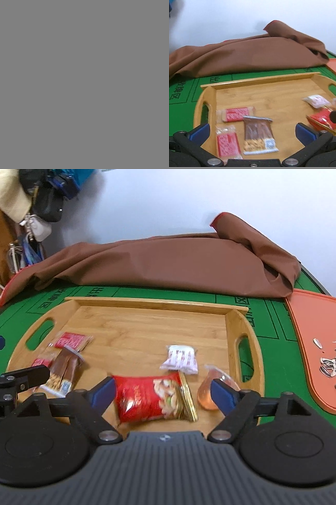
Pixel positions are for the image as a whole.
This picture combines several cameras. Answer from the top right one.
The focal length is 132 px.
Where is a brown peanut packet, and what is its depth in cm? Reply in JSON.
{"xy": [259, 135], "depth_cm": 21.1}
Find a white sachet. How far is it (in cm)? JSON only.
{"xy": [316, 101], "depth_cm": 26.4}
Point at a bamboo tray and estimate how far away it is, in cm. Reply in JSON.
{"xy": [289, 93], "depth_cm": 33.1}
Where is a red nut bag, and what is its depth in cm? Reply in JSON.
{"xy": [323, 120], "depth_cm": 19.9}
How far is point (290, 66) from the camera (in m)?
0.469
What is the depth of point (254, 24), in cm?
85.3
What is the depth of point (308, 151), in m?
0.068
